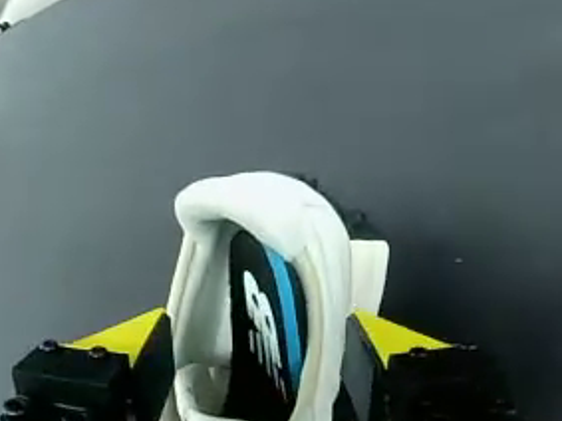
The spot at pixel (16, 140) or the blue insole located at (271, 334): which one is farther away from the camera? The spot at pixel (16, 140).
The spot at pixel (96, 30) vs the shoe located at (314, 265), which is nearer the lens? The shoe located at (314, 265).
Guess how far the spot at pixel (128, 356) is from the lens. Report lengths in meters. ~0.09 m.
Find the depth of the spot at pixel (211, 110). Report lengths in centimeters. ~30 cm.
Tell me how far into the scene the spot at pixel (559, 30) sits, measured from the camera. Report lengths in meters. ~0.22 m.
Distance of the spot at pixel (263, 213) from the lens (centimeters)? ~15 cm.
